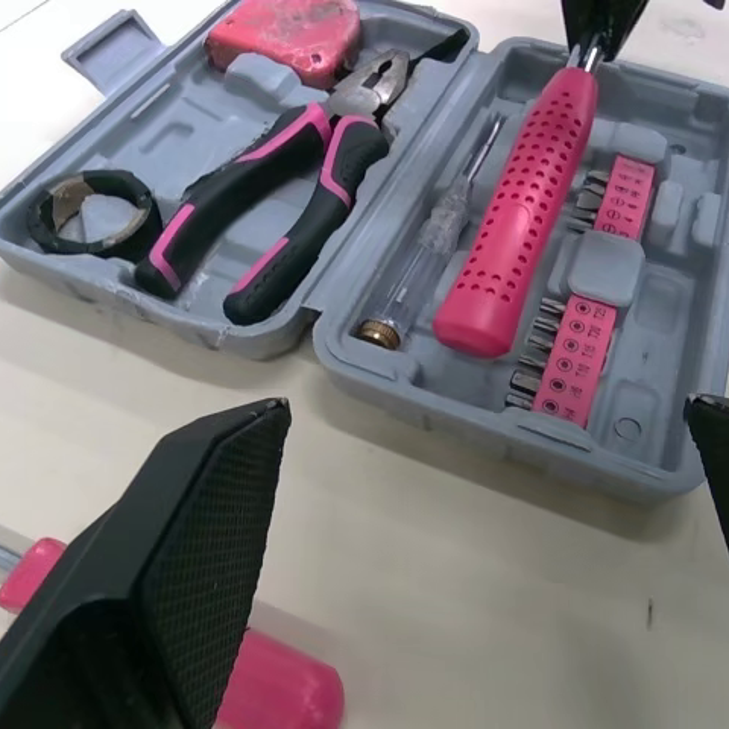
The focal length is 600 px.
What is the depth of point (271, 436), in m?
0.092
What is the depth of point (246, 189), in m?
0.218
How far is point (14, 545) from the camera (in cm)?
15.9
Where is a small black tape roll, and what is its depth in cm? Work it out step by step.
Location: (55, 205)
Endpoints: (29, 205), (160, 219)
Size in the image = √((160 − 29)² + (219 − 205)²) = 132 px
Real size ≈ 4.5 cm
Depth = focal length × real size / size in the image = 600 × 4.5 / 132 = 20.5 cm
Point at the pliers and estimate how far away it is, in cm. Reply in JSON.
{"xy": [339, 128], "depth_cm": 23.0}
